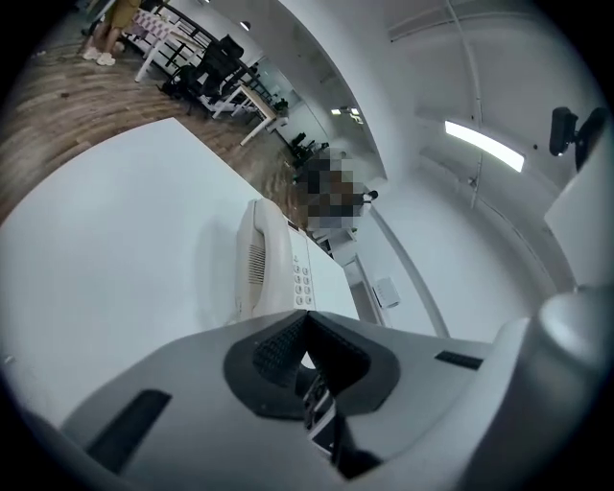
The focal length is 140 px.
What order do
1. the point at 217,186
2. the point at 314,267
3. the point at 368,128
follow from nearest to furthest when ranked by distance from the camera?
the point at 217,186 < the point at 314,267 < the point at 368,128

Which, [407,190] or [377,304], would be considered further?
[407,190]

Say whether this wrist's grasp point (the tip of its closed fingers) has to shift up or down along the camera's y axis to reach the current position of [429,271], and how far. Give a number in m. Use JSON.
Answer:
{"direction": "down", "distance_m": 0.397}

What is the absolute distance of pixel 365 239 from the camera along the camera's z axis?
2821 mm

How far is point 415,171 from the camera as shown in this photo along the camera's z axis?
267.6 centimetres

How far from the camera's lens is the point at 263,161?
8.606 feet

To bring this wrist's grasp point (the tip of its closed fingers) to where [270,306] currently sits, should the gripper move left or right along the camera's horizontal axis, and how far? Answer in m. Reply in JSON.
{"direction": "left", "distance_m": 0.047}

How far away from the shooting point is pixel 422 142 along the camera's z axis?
7.226 feet

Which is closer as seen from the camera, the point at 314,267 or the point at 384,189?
the point at 314,267

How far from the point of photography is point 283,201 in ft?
8.212

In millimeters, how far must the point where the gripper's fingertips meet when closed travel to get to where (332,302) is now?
404

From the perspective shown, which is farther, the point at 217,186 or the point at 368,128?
the point at 368,128

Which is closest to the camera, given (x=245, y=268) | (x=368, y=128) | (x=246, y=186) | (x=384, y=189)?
(x=245, y=268)

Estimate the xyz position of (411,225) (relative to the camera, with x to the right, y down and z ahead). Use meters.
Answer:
(1.905, -0.302, 2.297)

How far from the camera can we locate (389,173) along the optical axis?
109.01 inches

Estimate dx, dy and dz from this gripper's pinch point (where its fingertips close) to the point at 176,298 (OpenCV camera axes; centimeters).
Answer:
(-15.9, 1.2, 1.8)

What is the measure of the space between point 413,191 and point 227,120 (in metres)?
3.978

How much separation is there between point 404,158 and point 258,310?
12.237 ft

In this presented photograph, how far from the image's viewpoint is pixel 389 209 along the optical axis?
2.723 m

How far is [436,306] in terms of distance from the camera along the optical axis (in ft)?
5.060

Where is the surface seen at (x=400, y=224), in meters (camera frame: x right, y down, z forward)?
(1.771, -0.330, 2.440)

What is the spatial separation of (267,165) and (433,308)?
375.3cm

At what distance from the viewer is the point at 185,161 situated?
211mm

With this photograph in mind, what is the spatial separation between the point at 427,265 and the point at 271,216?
2583 millimetres

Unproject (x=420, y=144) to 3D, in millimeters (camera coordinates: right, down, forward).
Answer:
(2427, -2088, 2247)

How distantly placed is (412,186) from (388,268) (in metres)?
1.899

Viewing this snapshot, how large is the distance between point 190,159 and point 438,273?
2.722 metres
